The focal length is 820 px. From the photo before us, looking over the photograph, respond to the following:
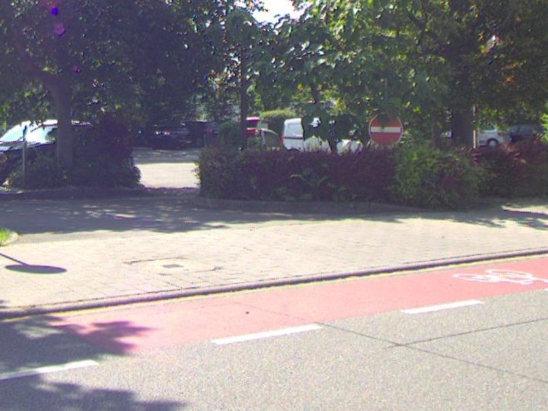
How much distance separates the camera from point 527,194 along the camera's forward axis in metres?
16.1

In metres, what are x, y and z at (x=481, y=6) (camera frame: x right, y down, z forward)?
(4.08, -3.89, 17.45)

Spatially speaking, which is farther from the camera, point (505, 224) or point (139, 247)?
point (505, 224)

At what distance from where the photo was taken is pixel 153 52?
60.6 feet

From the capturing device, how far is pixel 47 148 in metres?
19.7

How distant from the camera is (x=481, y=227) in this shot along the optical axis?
12.4 meters

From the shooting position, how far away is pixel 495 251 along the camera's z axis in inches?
419

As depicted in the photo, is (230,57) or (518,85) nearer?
(518,85)

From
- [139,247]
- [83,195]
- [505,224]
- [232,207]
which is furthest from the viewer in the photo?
[83,195]

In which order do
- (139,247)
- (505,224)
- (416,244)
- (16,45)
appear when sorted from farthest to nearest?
1. (16,45)
2. (505,224)
3. (416,244)
4. (139,247)

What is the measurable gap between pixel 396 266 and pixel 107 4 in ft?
42.2

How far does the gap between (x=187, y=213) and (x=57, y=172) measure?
703cm

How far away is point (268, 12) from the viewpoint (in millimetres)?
17359

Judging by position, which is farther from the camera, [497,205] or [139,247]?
[497,205]

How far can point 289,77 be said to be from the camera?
15.2 meters

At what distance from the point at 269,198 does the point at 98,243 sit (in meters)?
5.85

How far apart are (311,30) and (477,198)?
4.09m

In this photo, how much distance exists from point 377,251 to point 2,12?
1037cm

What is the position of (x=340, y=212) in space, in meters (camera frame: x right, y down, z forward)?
(0.97, 0.08, 13.32)

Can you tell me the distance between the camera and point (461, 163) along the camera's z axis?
48.9 ft

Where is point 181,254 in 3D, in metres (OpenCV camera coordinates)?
(-1.04, 0.52, 9.17)

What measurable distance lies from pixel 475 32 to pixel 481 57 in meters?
0.91

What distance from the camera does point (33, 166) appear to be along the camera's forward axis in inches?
752
